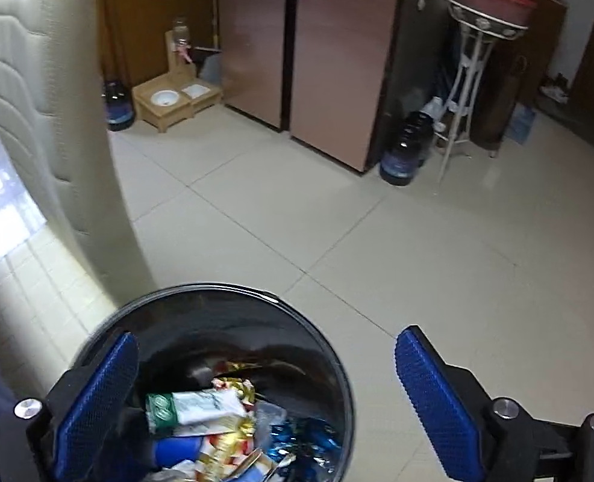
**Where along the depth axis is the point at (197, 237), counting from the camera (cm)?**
Roughly 123 cm

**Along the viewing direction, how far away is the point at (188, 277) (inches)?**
Roughly 44 in

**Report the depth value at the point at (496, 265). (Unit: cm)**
Roughly 126 cm

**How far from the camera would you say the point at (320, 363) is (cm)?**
Roughly 30 cm

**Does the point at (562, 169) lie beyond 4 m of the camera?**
No

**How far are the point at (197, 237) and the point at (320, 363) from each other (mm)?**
Roughly 1005 mm

